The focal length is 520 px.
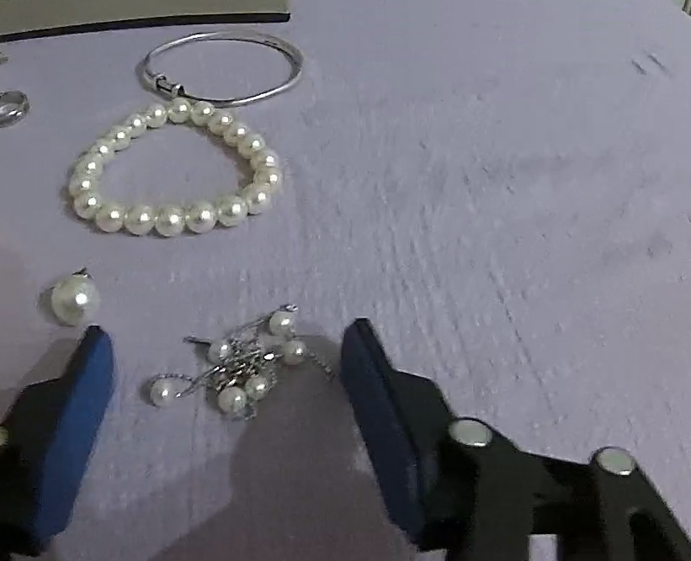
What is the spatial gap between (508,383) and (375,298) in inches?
1.75

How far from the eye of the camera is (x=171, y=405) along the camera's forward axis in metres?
0.116

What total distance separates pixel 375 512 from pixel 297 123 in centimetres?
14.2

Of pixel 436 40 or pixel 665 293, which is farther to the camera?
pixel 436 40

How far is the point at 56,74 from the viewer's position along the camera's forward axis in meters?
0.199

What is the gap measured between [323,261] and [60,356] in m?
0.078

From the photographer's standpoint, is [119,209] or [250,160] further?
[250,160]

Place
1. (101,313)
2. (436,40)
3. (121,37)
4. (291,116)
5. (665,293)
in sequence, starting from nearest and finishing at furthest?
(101,313), (665,293), (291,116), (121,37), (436,40)

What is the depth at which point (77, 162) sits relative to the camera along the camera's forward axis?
0.163 meters

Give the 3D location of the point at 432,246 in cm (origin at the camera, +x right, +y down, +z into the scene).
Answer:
(2.7, -1.0, 16.0)

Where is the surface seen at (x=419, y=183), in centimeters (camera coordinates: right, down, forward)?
(2.6, -3.3, 17.9)

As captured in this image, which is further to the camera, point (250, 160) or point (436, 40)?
point (436, 40)

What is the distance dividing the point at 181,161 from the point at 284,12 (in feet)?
0.422

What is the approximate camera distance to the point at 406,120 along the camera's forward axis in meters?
0.203

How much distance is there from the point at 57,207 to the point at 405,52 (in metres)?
0.183

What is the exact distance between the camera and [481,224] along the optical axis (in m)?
0.170

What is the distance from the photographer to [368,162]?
0.598 feet

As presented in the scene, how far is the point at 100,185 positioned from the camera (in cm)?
15.7

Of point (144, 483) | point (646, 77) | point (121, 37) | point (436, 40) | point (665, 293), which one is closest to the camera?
point (144, 483)

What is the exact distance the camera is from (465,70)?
24.0cm

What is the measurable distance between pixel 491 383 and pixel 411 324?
2.8 centimetres

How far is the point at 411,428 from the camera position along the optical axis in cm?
8.6

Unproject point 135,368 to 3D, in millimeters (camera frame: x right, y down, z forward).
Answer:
(-51, 23, 120)
